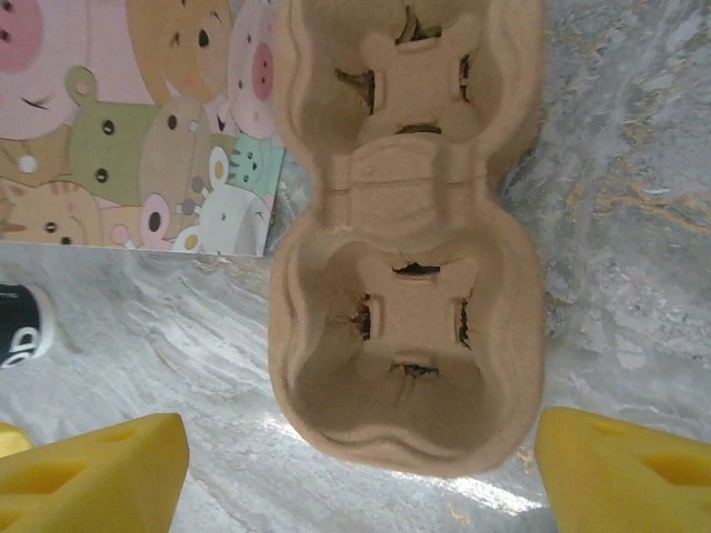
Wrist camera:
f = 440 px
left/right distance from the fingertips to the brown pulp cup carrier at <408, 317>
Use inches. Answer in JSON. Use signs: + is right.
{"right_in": 0.9}
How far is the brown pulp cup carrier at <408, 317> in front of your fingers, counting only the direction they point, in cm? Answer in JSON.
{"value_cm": 10.2}
